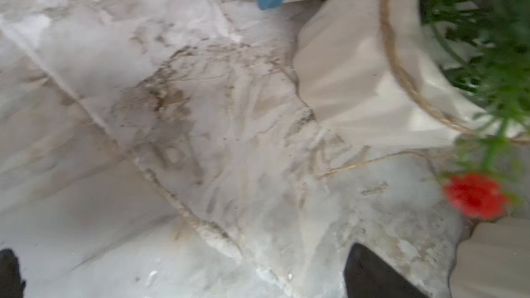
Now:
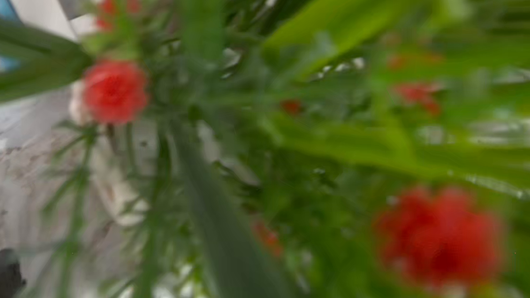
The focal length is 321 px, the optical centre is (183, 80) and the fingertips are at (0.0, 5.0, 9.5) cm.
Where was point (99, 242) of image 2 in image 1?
[292, 135]
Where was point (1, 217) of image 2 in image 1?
[229, 90]
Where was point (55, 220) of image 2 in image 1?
[264, 107]
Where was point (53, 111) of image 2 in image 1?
[275, 27]
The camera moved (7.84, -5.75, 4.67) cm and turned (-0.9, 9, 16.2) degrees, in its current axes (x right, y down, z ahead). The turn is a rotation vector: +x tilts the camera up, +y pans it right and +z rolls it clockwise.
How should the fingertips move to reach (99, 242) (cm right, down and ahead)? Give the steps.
Match in image 1: (292, 135)
Lens distortion: small
Without the rotation = (292, 135) rotated by (0.9, -9, -16.2) degrees = (248, 103)
Shift in x = 248 − 99 = 149 px
Pixels from centre = 248 − 183 = 65 px
Depth = (focal length × move right − pixels from centre × move ahead) ÷ shift = (321 × 7.84 − 65 × 4.67) ÷ 149 = (2516.64 − 303.55) ÷ 149 = 2213.09 ÷ 149 = 14.9 cm
Right of the camera ≈ -3.9 cm
Down from the camera ≈ 7.1 cm
Offset = (right, down, depth) − fingertips = (-3.9, 7.1, 14.9) − (0.0, 5.0, 9.5) = (-3.9, 2.1, 5.4) cm
Would the fingertips close on that exact spot? no
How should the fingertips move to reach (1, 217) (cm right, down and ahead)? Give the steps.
Match in image 1: (229, 90)
Lens distortion: small
Without the rotation = (229, 90) rotated by (0.9, -9, -16.2) degrees = (179, 79)
Shift in x = 179 − 1 = 178 px
Pixels from centre = 179 − 183 = -4 px
Depth = (focal length × move right − pixels from centre × move ahead) ÷ shift = (321 × 7.84 − (-4) × 4.67) ÷ 178 = (2516.64 − (-18.68)) ÷ 178 = 2535.32 ÷ 178 = 14.2 cm
Right of the camera ≈ -8.0 cm
Down from the camera ≈ 5.7 cm
Offset = (right, down, depth) − fingertips = (-8.0, 5.7, 14.2) − (0.0, 5.0, 9.5) = (-8.0, 0.7, 4.7) cm
Would the fingertips close on that exact spot? no
